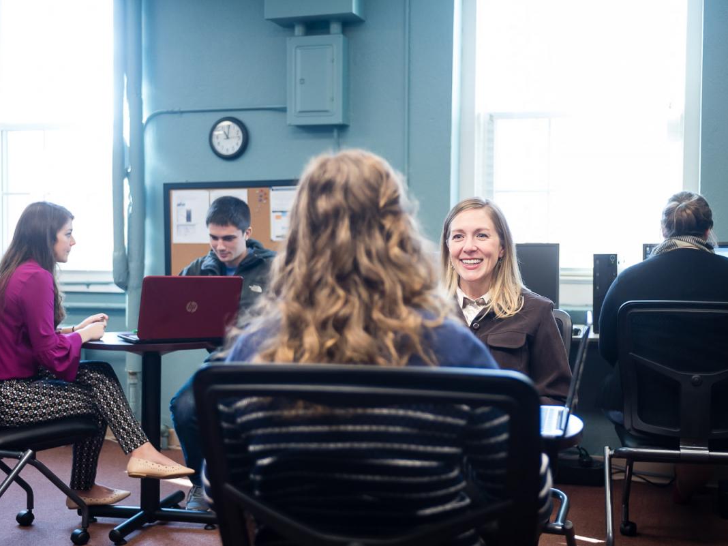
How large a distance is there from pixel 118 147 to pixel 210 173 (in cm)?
54

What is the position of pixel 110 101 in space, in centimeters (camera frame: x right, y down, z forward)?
(-155, -105, 476)

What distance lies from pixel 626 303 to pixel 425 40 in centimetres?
211

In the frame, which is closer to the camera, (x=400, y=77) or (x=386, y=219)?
(x=386, y=219)

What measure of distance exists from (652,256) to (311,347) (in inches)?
81.5

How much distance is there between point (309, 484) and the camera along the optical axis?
1.04 meters

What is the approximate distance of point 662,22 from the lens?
388 cm

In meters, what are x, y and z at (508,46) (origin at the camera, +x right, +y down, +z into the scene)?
(0.78, -1.22, 4.14)

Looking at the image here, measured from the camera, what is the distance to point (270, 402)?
3.30ft

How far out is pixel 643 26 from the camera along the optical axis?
3.92 meters

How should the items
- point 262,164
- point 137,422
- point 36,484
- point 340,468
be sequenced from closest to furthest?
1. point 340,468
2. point 137,422
3. point 36,484
4. point 262,164

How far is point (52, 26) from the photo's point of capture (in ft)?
16.1

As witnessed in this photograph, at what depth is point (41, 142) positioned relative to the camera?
4.94 meters

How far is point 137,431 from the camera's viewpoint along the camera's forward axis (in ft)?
9.58

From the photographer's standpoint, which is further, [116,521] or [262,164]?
[262,164]

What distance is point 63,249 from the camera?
9.87 ft

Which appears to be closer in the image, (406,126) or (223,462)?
(223,462)

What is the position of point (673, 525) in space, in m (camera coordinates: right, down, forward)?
(1.24, 1.01, 3.07)

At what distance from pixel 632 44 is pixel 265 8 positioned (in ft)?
6.25

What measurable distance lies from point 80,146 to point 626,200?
3273mm

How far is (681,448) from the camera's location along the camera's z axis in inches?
97.7

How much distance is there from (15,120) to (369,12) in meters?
2.45

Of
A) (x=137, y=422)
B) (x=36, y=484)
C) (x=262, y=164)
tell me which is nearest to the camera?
(x=137, y=422)
